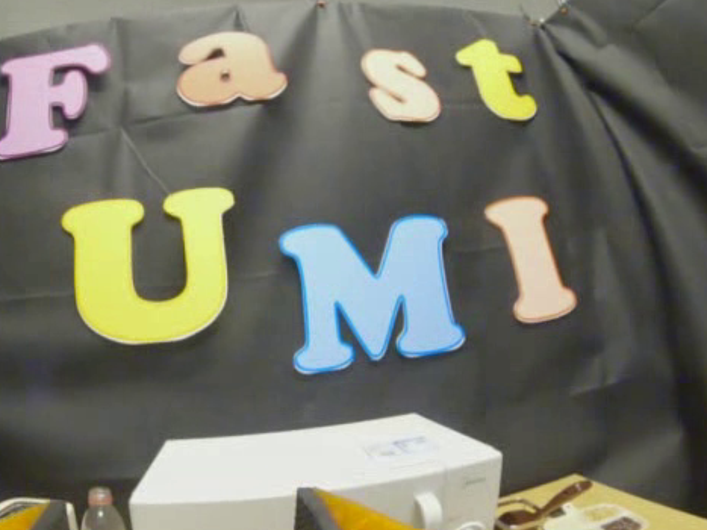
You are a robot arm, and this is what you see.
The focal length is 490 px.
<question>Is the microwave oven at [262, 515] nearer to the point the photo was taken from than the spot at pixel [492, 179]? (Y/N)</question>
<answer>Y.</answer>
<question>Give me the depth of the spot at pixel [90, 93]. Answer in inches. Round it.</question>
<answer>38 inches.</answer>
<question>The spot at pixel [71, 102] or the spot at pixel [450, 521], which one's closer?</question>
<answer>The spot at pixel [450, 521].</answer>
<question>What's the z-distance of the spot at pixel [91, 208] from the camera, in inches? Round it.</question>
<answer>34 inches.</answer>
